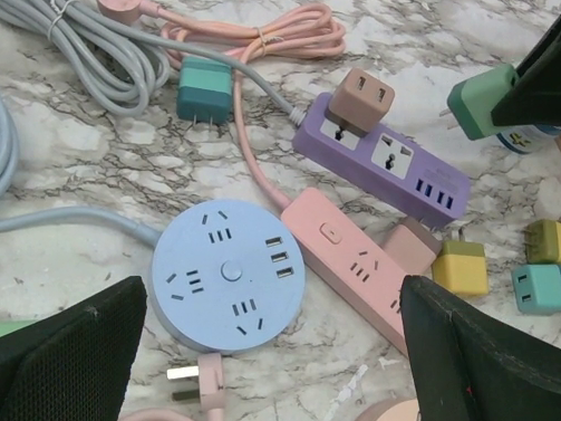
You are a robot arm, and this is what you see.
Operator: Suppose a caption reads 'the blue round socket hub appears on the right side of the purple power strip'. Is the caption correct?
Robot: No
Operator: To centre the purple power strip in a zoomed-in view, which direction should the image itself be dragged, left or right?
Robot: Left
